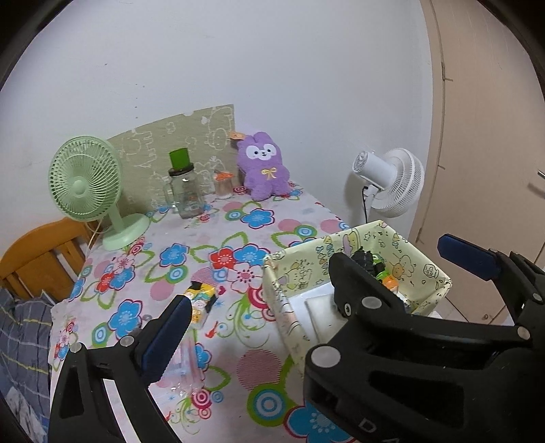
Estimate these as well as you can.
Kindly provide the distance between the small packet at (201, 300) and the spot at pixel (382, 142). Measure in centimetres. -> 94.7 centimetres
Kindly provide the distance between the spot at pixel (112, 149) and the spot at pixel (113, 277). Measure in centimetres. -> 28.5 centimetres
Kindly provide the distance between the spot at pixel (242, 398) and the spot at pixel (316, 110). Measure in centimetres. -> 79.6 centimetres
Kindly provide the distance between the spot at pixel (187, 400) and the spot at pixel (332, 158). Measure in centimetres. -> 84.5 centimetres
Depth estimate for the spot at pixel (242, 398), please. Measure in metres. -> 0.193 metres
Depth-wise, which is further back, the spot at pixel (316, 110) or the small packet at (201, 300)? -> the spot at pixel (316, 110)
